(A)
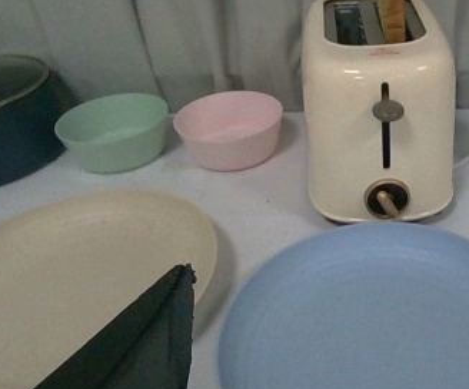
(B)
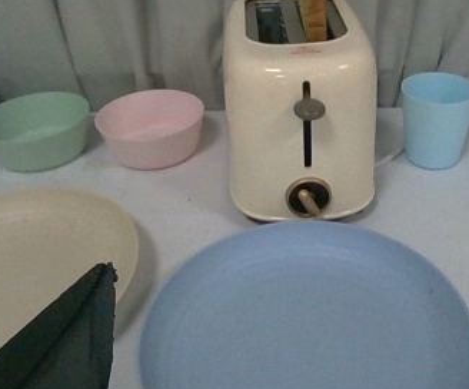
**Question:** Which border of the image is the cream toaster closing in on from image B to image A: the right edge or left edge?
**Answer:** Right edge

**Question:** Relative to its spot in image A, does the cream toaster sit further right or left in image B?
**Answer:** Left

